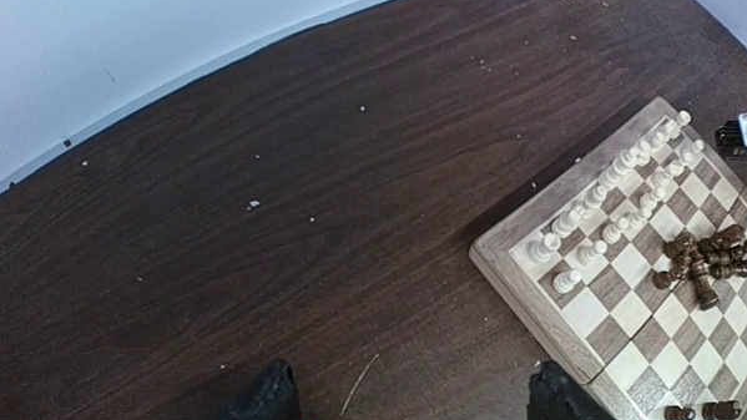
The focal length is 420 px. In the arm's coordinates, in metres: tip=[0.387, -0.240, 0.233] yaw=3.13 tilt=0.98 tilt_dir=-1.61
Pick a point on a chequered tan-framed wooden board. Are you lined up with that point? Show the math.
Chequered tan-framed wooden board: at (639, 342)
Where the gripper would land if lowered vertically: (400, 395)
Error right in the picture ≈ 0.189 m
Error up in the picture ≈ 0.027 m
Picture right, in the arm's axes = (cos(yaw), sin(yaw)) = (cos(3.13), sin(3.13)) = (-1.000, 0.012)
Picture up, in the arm's axes = (-sin(yaw), cos(yaw)) = (-0.012, -1.000)
Move = error right × picture right + error up × picture up = 0.189 × (-1.000, 0.012) + 0.027 × (-0.012, -1.000) = (-0.189, -0.025) m
Target = tip + move = (0.387, -0.240) + (-0.189, -0.025) = (0.198, -0.265) m
Distance to move = √((-0.189)² + (-0.025)²) = 0.191 m
Lined up (within 0.02 m)? 0.191 ≥ 0.02, so no
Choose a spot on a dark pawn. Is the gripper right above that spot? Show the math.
Dark pawn: at (677, 415)
Where the gripper would land if lowered vertically: (400, 395)
Error right in the picture ≈ 0.213 m
Error up in the picture ≈ -0.039 m
Picture right, in the arm's axes = (cos(yaw), sin(yaw)) = (cos(3.13), sin(3.13)) = (-1.000, 0.012)
Picture up, in the arm's axes = (-sin(yaw), cos(yaw)) = (-0.012, -1.000)
Move = error right × picture right + error up × picture up = 0.213 × (-1.000, 0.012) + (-0.039) × (-0.012, -1.000) = (-0.213, 0.042) m
Target = tip + move = (0.387, -0.240) + (-0.213, 0.042) = (0.174, -0.198) m
Distance to move = √((-0.213)² + 0.042²) = 0.217 m
Lined up (within 0.02 m)? 0.217 ≥ 0.02, so no
